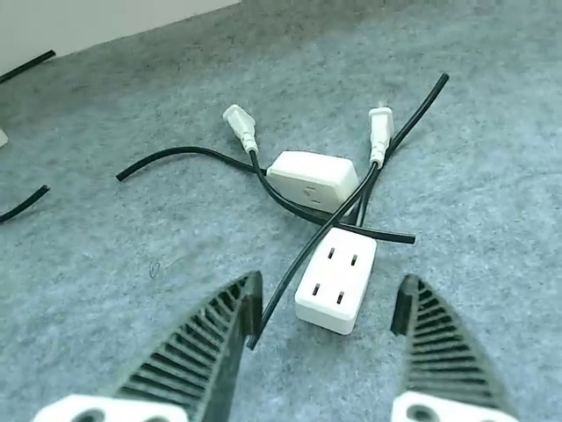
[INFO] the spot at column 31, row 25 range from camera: 379 mm
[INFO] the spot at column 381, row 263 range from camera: 216 mm
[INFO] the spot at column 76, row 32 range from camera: 395 mm
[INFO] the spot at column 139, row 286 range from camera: 231 mm
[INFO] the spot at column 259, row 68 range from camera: 345 mm
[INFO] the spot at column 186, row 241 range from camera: 245 mm
